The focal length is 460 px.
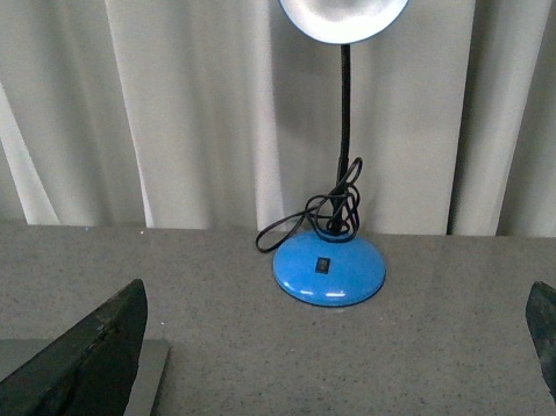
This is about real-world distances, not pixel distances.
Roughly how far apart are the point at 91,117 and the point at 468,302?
1.748 ft

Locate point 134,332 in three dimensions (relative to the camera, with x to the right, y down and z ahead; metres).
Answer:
(-0.028, 0.024, 0.092)

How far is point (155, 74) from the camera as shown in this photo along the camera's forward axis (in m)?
0.541

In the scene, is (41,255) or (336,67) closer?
(336,67)

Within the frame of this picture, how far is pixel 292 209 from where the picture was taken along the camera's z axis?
64.2 cm

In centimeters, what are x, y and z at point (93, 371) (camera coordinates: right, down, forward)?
(-3.1, 2.7, 7.8)

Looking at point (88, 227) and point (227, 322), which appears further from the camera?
point (88, 227)

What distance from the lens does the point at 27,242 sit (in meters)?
0.644

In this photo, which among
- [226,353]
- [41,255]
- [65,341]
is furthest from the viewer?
[41,255]

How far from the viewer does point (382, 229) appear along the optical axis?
0.654 m

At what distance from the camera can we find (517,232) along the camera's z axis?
2.158ft

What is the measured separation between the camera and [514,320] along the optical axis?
505 mm

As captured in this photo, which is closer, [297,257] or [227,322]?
[227,322]

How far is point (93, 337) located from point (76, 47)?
58.2 cm

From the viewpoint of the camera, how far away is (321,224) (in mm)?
635

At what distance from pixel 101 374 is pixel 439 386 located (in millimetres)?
421

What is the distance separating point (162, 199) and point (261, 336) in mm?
253

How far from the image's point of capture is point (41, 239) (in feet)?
2.120

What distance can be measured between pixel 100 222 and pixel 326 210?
1.101ft

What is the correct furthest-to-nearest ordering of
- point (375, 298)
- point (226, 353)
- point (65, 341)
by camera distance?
point (375, 298) → point (226, 353) → point (65, 341)

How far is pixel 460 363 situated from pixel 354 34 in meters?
0.331

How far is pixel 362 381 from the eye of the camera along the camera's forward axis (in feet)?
1.449

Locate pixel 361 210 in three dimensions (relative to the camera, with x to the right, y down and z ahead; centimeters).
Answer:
(11.5, 0.4, 64.1)
